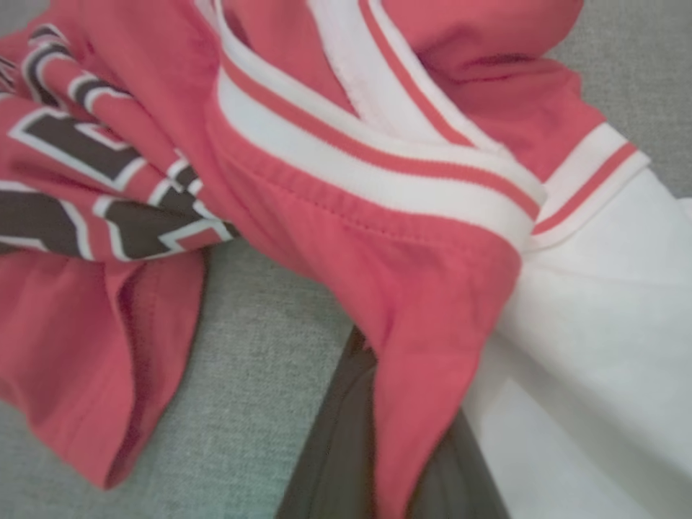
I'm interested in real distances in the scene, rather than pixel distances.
direct distance the spot at (101, 157)–the spot at (353, 96): 2.9 inches
distance between the spot at (73, 499) and the spot at (640, 43): 10.8 inches
range to the spot at (398, 126): 3.4 inches
estimated depth of the spot at (73, 499): 4.8 inches
the spot at (640, 43) camera distance: 5.2 inches
lens-to-spot at (174, 470) distance: 4.6 inches
